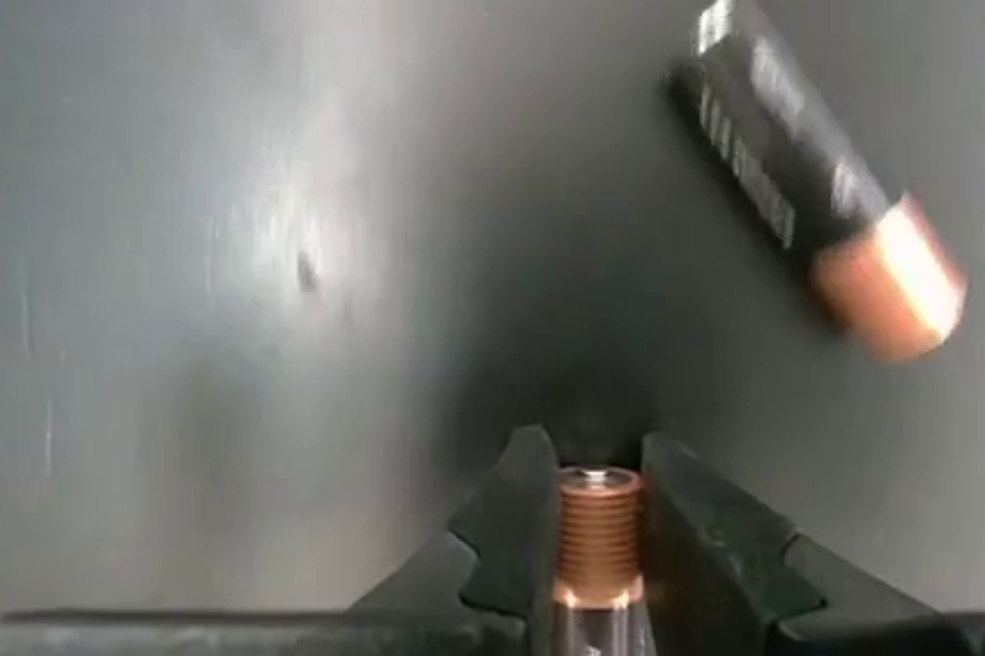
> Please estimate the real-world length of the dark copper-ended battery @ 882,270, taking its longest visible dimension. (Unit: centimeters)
about 5.6 centimeters
